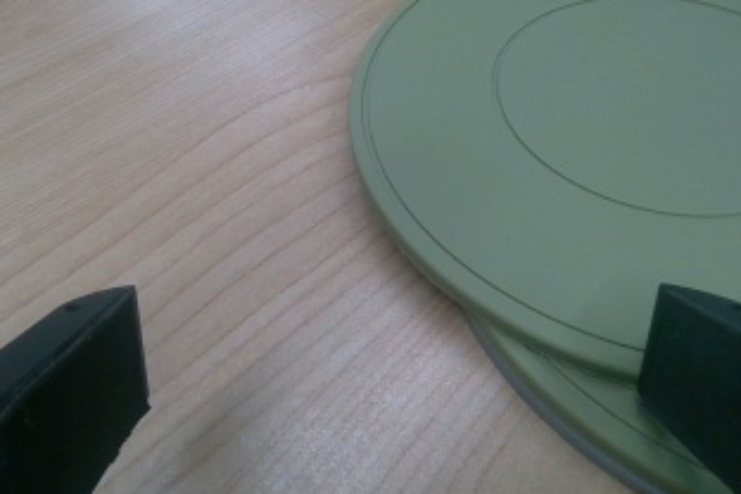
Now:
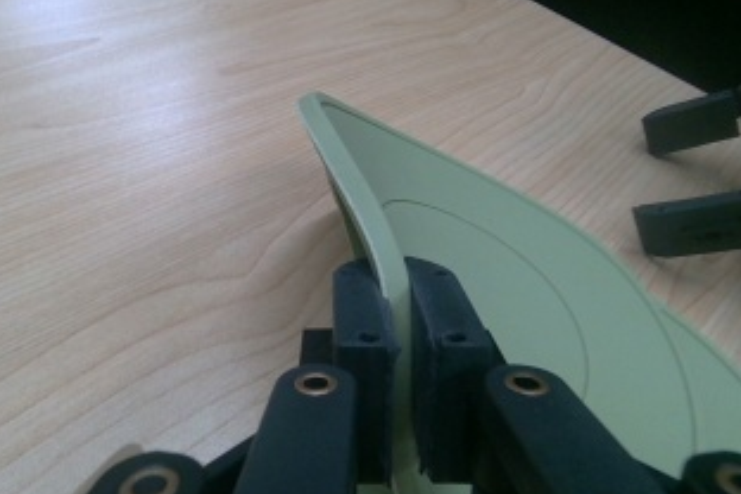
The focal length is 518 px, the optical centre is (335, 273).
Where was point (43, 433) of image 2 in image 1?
[186, 221]
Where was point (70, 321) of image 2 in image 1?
[196, 133]
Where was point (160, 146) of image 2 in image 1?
out of view
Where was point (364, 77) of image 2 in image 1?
out of view
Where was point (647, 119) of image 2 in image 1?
out of view
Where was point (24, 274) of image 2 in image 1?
[152, 101]
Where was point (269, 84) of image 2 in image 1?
out of view
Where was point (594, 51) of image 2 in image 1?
out of view
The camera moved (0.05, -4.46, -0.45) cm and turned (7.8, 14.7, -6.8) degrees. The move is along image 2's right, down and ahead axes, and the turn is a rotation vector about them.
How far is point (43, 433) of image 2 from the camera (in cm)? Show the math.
Same point in image 1: (186, 221)
Lens distortion: small
Corrected for the turn = (186, 221) rotated by (-7.8, -14.7, 6.8) degrees = (33, 262)
Shift in y = 262 - 433 = -171 px
Pixels from centre = 262 - 273 = -11 px
Depth = (focal length * move down - pixels from centre * move ahead) / shift = (518 * (-4.46) - (-11) * (-0.45)) / (-171) = (-2310.28 - 4.95) / (-171) = -2315.23 / (-171) = 13.5 cm
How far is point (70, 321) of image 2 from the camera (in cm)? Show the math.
Same point in image 1: (196, 133)
Lens distortion: small
Corrected for the turn = (196, 133) rotated by (-7.8, -14.7, 6.8) degrees = (62, 171)
Shift in y = 171 - 321 = -150 px
Pixels from centre = 171 - 273 = -102 px
Depth = (focal length * move down - pixels from centre * move ahead) / shift = (518 * (-4.46) - (-102) * (-0.45)) / (-150) = (-2310.28 - 45.9) / (-150) = -2356.18 / (-150) = 15.7 cm
